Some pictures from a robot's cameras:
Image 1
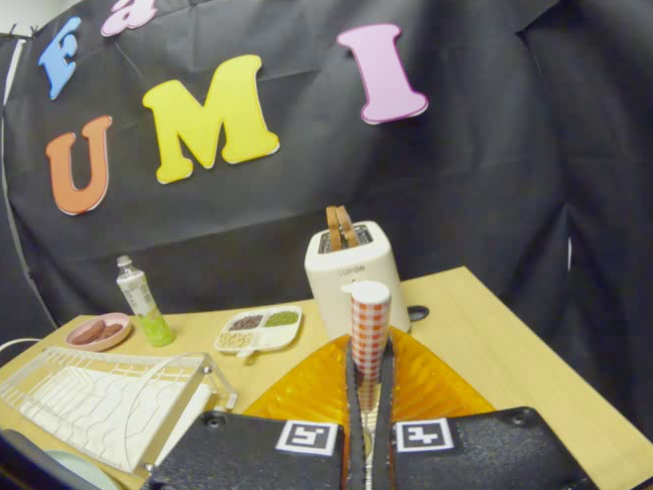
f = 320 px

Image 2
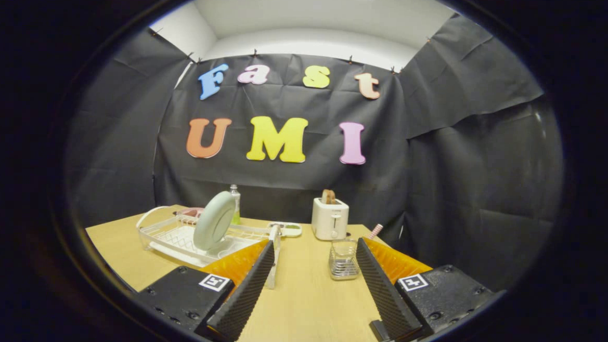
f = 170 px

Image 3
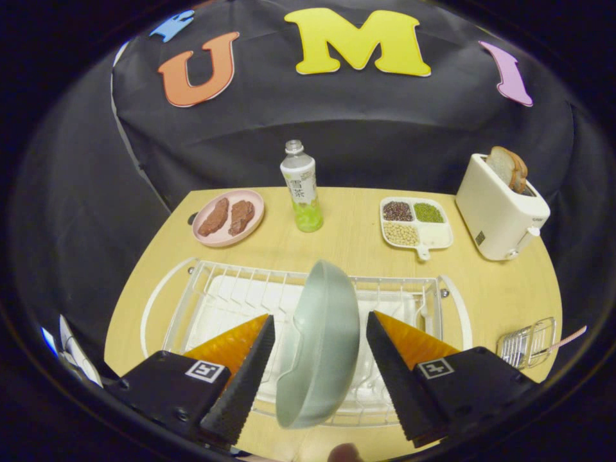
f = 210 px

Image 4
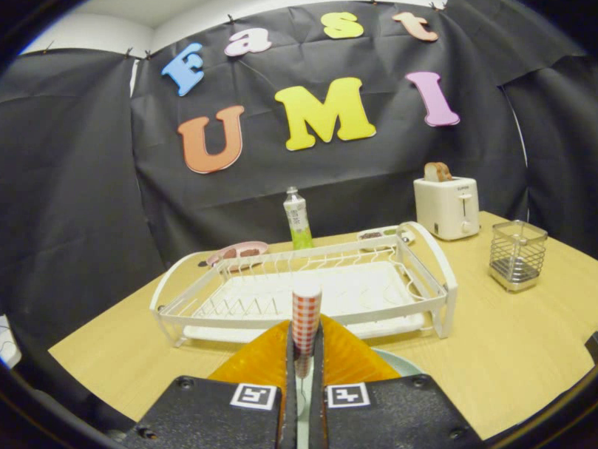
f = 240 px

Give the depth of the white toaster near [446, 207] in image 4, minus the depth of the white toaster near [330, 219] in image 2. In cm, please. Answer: -8.6
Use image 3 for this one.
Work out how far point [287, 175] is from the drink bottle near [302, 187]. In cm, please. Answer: 3.8
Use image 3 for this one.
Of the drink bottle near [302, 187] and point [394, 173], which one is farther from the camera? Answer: point [394, 173]
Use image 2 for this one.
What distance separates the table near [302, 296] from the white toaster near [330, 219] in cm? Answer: 37.9
